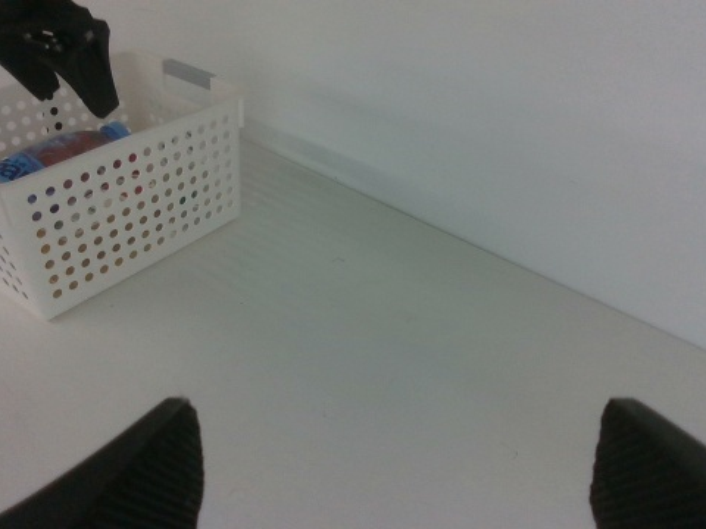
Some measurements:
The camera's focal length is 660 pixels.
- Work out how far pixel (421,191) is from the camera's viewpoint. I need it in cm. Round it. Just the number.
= 72
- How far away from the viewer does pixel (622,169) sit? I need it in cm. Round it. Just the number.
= 56
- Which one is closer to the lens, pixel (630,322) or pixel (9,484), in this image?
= pixel (9,484)
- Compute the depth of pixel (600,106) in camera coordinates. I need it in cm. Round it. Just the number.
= 55
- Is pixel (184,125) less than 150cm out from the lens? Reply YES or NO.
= YES
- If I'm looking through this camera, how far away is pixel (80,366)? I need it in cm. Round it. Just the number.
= 56
